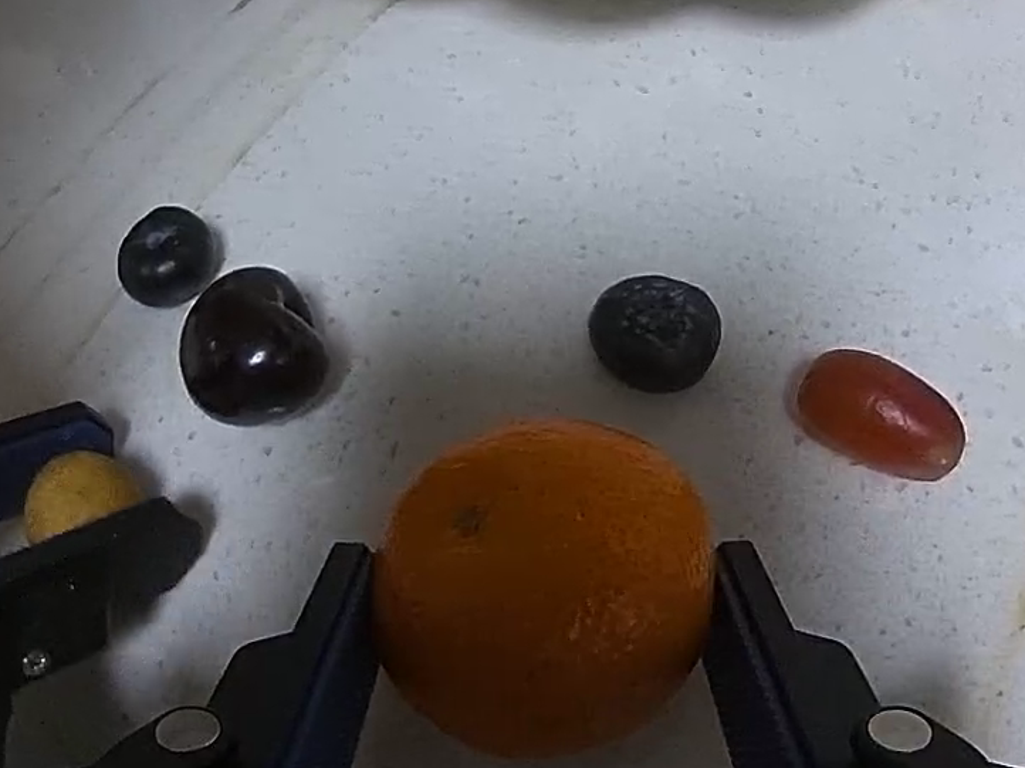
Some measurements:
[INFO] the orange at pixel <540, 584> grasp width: 4 centimeters
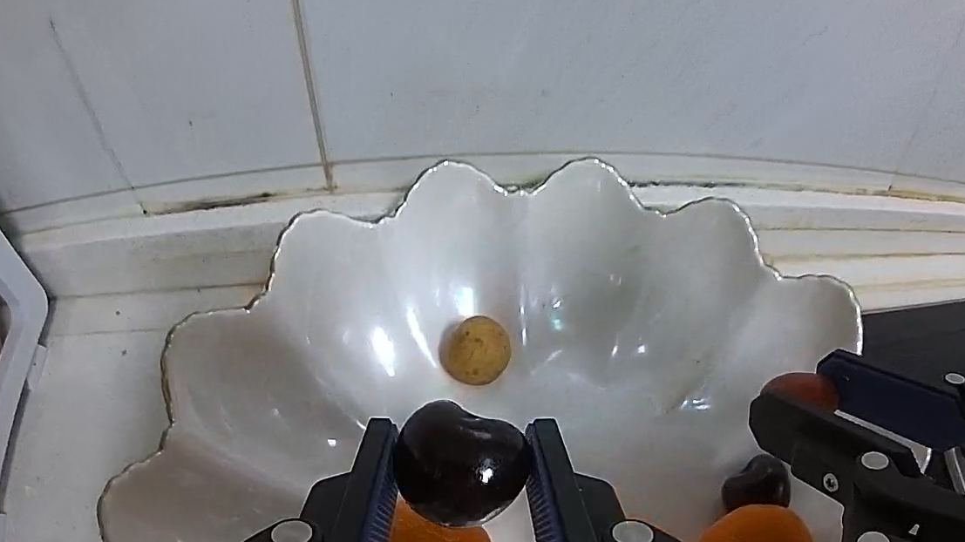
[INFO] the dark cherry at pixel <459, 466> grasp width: 3 centimeters
